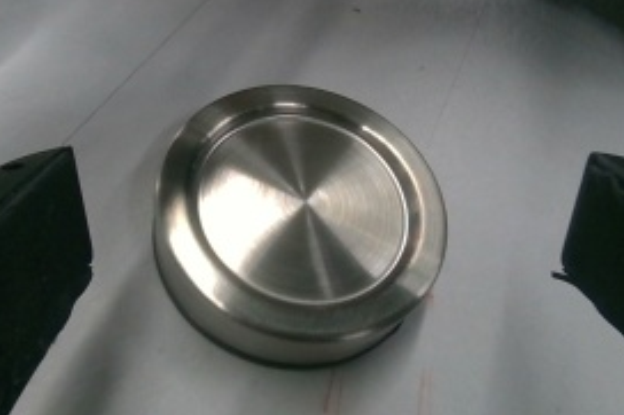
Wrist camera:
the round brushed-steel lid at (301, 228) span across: 3 inches.
